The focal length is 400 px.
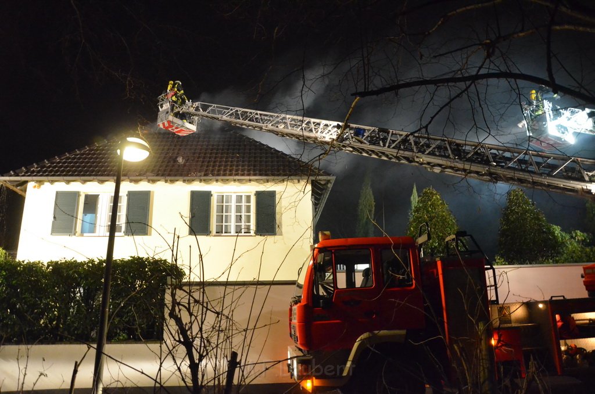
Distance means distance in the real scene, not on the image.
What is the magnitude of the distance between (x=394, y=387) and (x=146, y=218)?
35.4 feet

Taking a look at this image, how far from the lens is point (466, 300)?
585 cm

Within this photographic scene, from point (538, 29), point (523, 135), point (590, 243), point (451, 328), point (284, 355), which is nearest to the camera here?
point (538, 29)

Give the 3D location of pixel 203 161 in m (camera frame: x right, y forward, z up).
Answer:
(-3.69, 15.77, 1.37)

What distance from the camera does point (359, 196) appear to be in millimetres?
59719

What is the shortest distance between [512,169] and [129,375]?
37.1 feet

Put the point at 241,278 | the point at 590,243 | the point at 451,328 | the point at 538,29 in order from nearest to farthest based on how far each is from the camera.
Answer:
the point at 538,29, the point at 451,328, the point at 241,278, the point at 590,243

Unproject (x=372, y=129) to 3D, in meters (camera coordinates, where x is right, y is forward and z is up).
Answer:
(2.57, 13.77, 2.29)

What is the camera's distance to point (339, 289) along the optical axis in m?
6.30

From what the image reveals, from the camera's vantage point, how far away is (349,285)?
6391 mm

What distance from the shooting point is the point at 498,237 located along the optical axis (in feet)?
97.3

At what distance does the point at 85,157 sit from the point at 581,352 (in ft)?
55.5

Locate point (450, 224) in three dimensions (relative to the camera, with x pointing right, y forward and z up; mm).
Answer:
(9828, 26016, -1778)

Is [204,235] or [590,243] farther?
[590,243]

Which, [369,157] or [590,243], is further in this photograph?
[590,243]

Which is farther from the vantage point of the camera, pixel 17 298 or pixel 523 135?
pixel 17 298

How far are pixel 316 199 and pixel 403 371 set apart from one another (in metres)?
11.6

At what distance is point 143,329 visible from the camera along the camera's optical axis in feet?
33.1

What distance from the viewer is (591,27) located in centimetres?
361

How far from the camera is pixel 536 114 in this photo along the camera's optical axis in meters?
4.96

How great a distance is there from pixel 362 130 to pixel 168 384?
386 inches

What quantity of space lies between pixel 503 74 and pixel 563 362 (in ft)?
17.6

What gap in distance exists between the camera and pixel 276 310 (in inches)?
403
